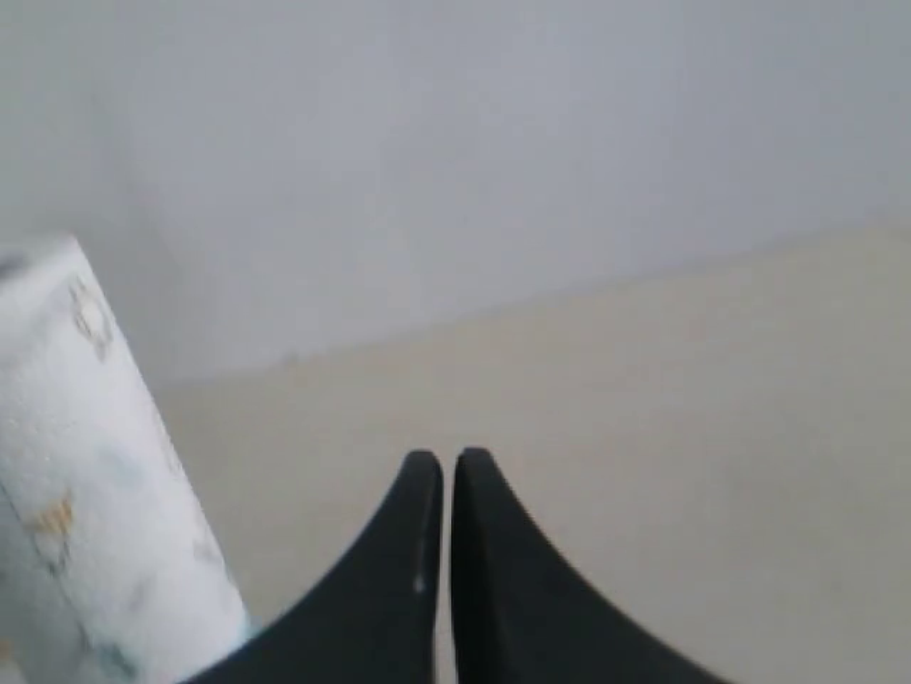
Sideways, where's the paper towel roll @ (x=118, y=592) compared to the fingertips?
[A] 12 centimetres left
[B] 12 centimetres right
A
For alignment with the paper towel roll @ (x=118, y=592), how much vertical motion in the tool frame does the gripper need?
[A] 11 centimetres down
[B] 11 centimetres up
A
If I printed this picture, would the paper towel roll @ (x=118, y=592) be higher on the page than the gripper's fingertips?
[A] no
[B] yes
A
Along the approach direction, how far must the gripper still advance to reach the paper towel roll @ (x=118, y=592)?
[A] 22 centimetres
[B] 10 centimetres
B
